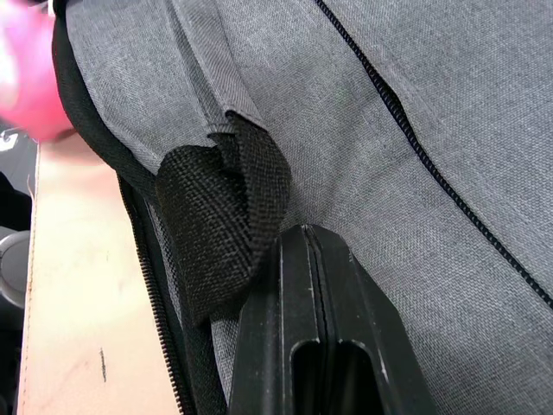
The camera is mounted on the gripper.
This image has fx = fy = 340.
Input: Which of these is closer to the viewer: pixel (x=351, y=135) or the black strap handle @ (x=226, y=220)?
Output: The black strap handle @ (x=226, y=220)
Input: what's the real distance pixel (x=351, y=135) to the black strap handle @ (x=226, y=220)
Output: 5.0 centimeters
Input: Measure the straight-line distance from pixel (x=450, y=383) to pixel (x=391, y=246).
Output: 3.4 centimeters
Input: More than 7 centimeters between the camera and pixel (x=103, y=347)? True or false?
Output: True
